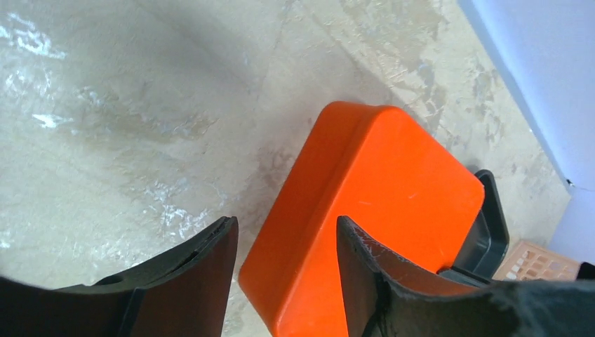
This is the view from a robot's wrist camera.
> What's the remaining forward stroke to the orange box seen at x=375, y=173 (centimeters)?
Around 5.9 centimeters.
